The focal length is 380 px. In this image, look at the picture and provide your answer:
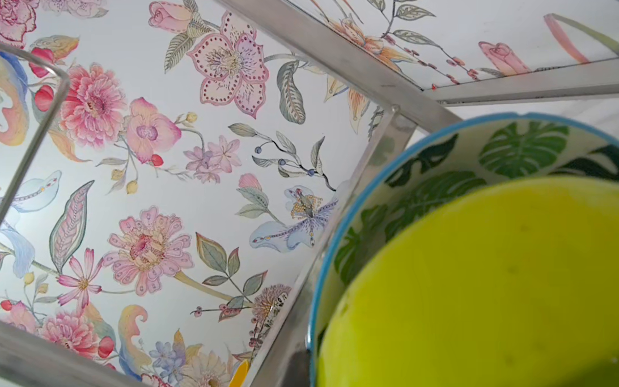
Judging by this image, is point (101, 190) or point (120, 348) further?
point (120, 348)

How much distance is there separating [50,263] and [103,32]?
0.391 meters

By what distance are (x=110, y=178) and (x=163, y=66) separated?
0.208 meters

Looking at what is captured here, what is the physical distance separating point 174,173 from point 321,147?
0.268 m

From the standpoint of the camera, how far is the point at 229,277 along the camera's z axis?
0.732 m

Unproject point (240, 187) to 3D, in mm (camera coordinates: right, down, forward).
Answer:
(-128, -13, 702)

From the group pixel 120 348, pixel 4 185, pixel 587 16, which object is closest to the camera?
pixel 587 16

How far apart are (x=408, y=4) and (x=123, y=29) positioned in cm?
48.3

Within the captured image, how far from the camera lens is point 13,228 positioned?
676 mm

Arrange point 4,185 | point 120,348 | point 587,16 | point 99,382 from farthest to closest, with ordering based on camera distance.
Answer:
point 120,348 → point 4,185 → point 587,16 → point 99,382

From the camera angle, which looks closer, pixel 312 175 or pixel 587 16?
pixel 587 16

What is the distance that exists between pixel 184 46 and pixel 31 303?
0.505 meters

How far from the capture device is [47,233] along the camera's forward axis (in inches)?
26.90

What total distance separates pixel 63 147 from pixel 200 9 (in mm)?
323

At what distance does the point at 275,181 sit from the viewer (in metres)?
0.706

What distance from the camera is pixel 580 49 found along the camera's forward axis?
30.8 centimetres

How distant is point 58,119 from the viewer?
649 mm

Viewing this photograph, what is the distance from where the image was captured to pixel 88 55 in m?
0.633

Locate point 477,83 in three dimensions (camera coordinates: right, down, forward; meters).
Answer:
(0.221, -0.137, 0.484)

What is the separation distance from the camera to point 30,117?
25.35 inches

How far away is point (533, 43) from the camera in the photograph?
13.47 inches

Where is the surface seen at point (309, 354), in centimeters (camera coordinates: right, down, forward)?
(0.0, 3.5, 9.3)

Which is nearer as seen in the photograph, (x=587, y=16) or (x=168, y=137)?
(x=587, y=16)
